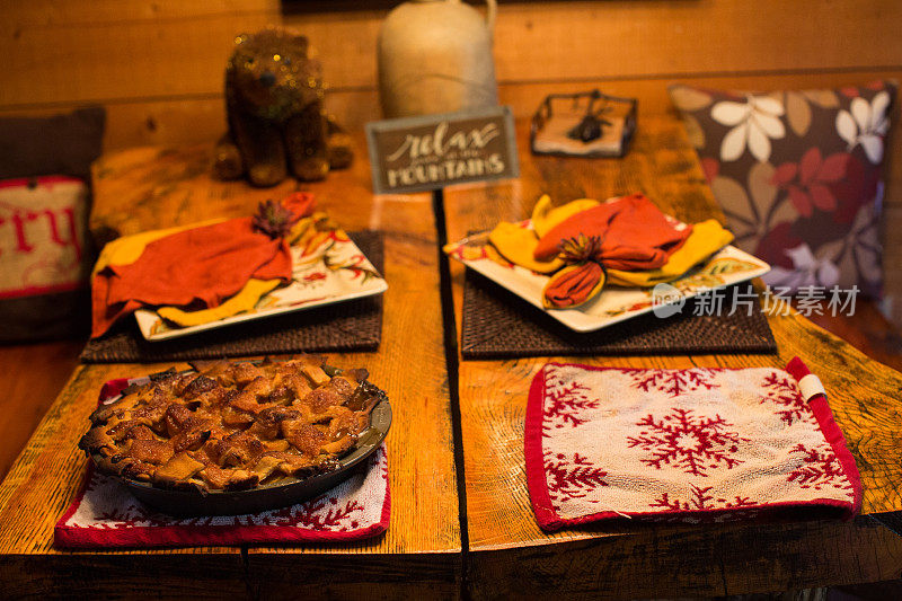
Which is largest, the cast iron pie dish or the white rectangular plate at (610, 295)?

the white rectangular plate

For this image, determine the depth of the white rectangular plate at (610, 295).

~134.4 cm

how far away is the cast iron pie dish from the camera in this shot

~106.8 cm

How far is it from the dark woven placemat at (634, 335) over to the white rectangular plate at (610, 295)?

~6.0 cm

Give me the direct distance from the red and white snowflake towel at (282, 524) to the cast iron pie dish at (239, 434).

~8.6 cm

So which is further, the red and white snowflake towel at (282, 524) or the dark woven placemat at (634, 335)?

the dark woven placemat

